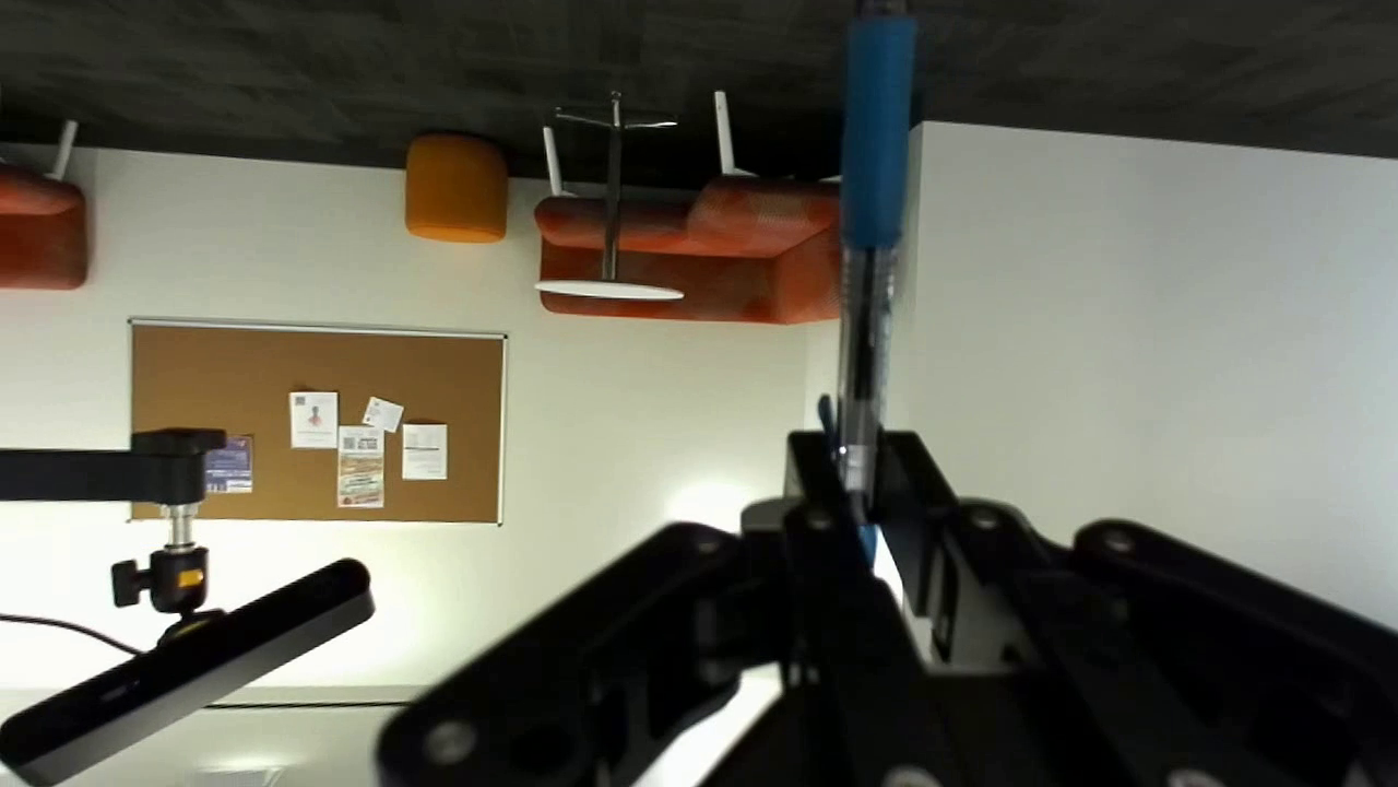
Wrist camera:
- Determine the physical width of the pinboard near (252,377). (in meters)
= 1.194
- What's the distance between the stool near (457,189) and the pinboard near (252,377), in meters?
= 1.734
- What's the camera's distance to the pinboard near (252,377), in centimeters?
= 476.7
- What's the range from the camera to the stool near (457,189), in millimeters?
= 4339
